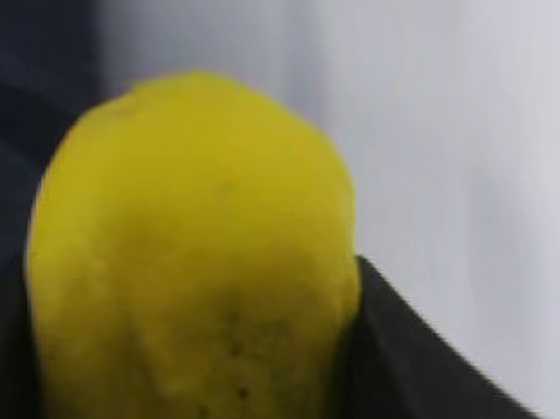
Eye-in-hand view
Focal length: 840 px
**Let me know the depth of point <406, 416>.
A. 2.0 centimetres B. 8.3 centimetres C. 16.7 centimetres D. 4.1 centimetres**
B

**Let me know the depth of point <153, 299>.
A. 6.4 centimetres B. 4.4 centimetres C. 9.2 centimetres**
C

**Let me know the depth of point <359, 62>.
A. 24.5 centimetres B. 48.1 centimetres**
A

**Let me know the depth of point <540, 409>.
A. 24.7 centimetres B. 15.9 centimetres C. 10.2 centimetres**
A

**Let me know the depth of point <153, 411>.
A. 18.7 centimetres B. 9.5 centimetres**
B

